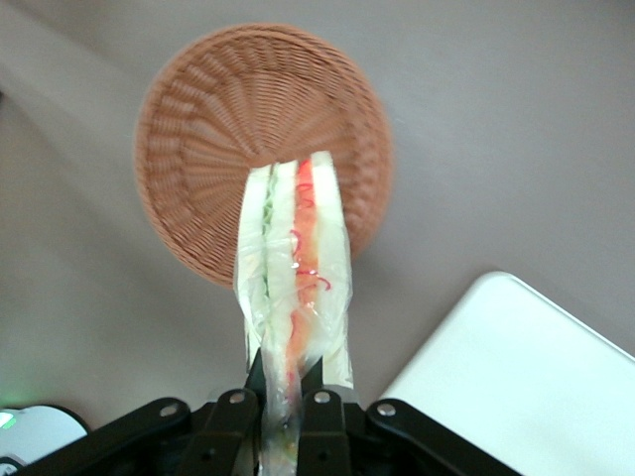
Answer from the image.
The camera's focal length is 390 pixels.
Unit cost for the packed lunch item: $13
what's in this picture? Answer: A black gripper holds a plastic-wrapped sandwich over a round woven basket on a grey surface, with a white rounded-corner object to the right.
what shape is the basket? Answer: Round.
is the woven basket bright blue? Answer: No, it's reddish-brown.
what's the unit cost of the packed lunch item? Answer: $13
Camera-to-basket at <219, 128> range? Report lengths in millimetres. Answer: approx. 462 mm
